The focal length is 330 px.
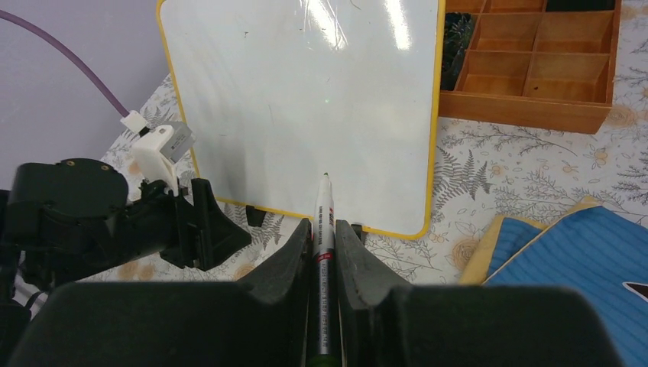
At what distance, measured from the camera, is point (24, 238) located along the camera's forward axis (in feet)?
0.807

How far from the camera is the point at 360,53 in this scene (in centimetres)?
31.5

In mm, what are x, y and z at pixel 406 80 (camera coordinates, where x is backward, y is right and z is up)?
(-307, 74, 99)

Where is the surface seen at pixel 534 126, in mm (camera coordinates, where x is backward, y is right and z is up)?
(-436, 276, 81)

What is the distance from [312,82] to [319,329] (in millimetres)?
299

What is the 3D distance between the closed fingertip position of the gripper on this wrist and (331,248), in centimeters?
2.9

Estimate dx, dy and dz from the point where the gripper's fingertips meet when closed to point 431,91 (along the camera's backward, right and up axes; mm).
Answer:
(-152, 96, 106)

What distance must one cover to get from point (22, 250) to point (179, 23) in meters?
0.292

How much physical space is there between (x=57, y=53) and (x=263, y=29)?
0.535m

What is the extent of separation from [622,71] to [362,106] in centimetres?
38.5

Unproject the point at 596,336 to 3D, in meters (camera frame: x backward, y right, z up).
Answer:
(-0.030, 0.025, -0.014)

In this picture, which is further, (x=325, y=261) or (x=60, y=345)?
(x=325, y=261)

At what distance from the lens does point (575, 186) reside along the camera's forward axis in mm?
384

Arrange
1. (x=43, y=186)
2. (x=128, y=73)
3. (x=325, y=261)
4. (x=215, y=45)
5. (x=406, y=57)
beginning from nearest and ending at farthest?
(x=325, y=261) < (x=43, y=186) < (x=406, y=57) < (x=215, y=45) < (x=128, y=73)

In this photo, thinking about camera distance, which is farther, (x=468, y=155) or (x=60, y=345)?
(x=468, y=155)

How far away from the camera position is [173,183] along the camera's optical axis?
330mm

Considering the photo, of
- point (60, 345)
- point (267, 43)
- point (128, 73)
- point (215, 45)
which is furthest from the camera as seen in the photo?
point (128, 73)

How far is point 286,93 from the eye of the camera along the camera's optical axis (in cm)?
37.1

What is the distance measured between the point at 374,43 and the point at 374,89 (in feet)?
0.137

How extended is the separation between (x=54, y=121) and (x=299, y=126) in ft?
1.891

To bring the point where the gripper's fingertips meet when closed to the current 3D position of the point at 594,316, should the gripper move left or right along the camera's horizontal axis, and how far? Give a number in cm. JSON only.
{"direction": "right", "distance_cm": 2.7}

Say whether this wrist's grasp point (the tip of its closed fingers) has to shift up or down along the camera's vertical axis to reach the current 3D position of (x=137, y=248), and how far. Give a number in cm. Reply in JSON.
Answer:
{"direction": "down", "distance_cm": 4.0}

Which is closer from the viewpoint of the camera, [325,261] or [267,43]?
[325,261]

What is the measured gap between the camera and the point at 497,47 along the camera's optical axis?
519mm

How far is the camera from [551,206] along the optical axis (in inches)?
15.01

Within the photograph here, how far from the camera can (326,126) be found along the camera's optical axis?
366mm

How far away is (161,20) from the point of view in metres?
0.407
